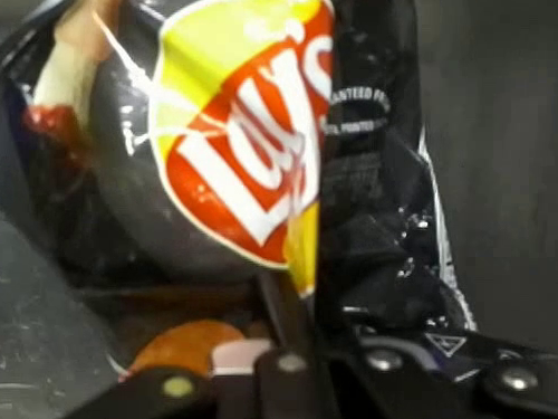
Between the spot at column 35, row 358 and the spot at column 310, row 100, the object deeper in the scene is the spot at column 35, row 358.
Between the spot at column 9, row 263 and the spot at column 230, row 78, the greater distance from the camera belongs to the spot at column 9, row 263.
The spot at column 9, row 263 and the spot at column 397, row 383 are 0.228 m apart.
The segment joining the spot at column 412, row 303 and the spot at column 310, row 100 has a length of 0.058 m.
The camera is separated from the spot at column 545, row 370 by 0.130 m.
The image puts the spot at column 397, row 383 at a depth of 0.126 m.
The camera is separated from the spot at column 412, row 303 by 0.189 m.
